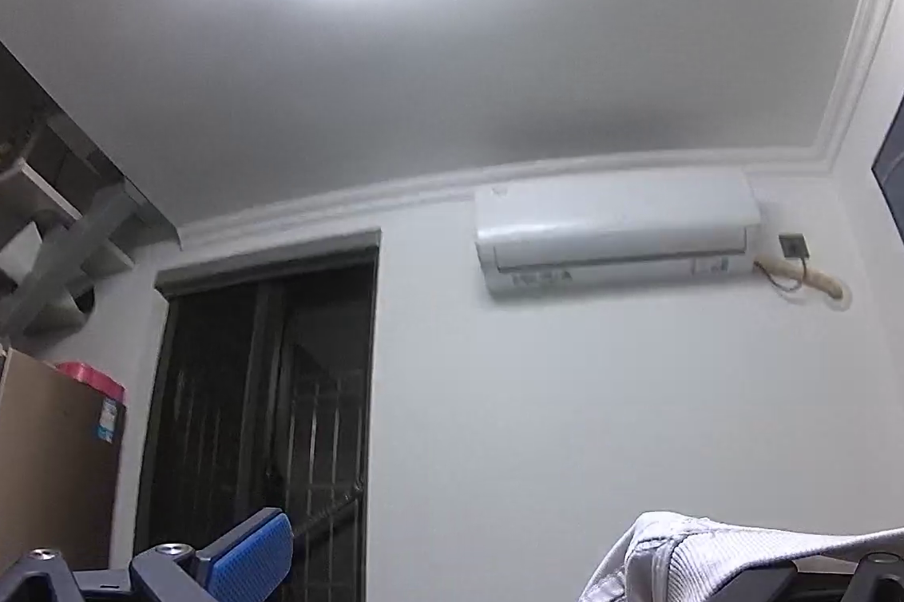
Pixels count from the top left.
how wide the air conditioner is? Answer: 0.31 m
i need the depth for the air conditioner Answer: 1.48 m
